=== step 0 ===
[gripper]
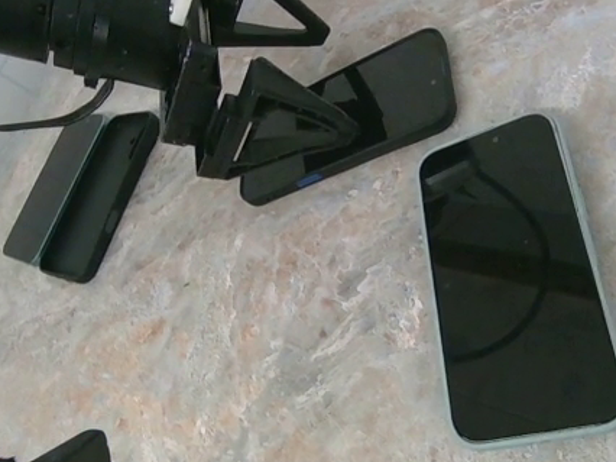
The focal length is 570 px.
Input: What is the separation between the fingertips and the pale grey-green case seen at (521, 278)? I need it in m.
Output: ~0.164 m
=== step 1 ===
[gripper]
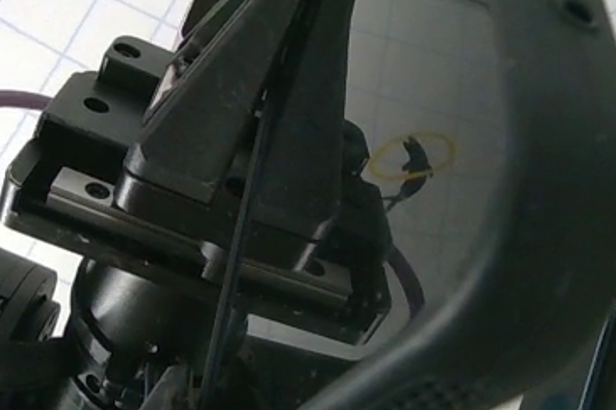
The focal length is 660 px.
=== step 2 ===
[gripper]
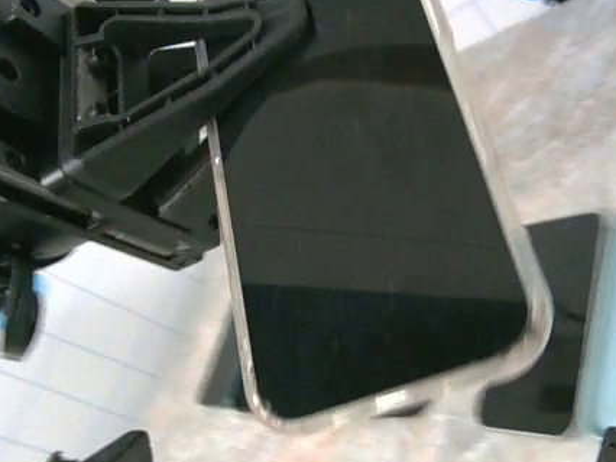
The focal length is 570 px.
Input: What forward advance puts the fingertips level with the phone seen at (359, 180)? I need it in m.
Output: ~0.064 m
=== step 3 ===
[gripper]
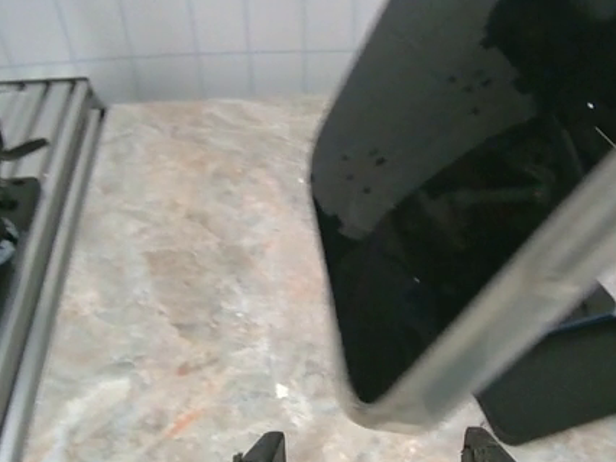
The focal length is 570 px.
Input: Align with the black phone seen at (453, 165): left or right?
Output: right
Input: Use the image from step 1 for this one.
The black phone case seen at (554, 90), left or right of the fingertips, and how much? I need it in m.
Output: 0.018 m right
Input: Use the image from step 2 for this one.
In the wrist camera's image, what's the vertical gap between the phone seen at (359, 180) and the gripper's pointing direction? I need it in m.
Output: 0.027 m up
